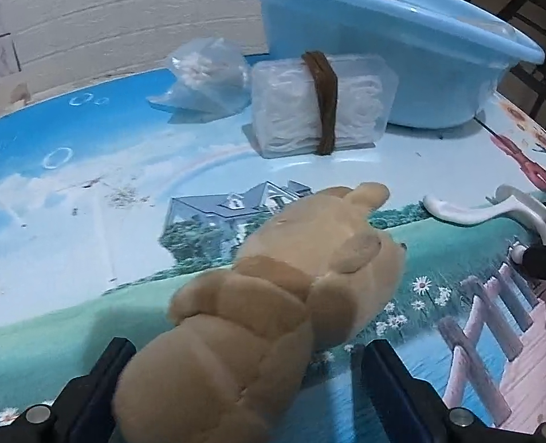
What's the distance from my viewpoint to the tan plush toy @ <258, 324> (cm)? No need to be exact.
9
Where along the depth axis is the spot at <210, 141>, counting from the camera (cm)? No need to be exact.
21
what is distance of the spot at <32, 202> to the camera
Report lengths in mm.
166
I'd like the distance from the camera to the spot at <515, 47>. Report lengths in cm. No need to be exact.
15
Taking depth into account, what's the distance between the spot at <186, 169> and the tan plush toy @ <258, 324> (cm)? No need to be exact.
12
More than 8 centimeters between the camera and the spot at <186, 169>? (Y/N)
Y.
